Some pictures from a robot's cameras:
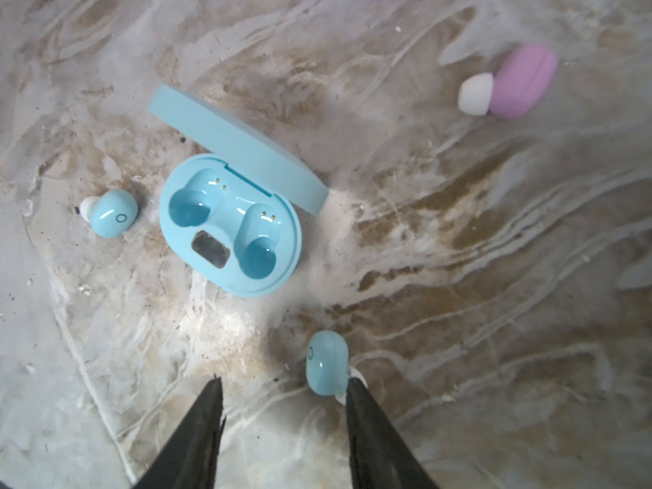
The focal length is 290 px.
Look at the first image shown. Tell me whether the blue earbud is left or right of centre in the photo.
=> Left.
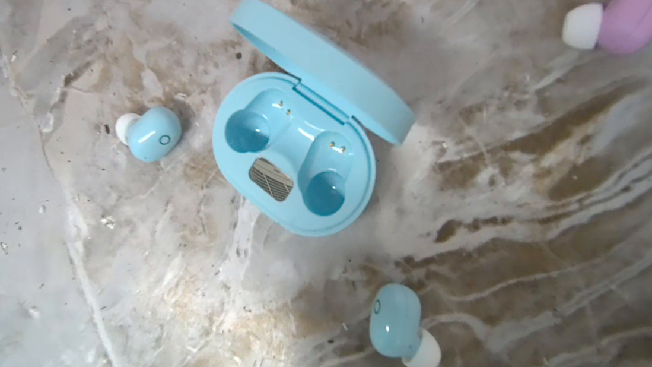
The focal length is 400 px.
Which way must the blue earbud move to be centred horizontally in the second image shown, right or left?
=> Right.
